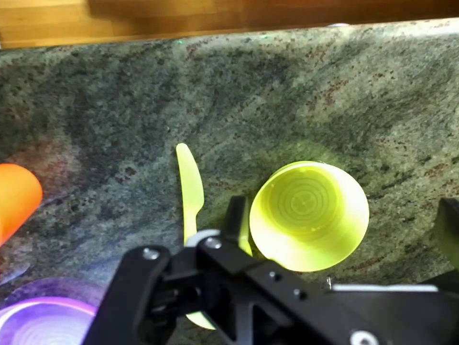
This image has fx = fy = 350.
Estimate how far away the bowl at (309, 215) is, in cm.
36.8
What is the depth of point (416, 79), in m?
0.36
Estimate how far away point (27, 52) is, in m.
0.33
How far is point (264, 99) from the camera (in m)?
0.36
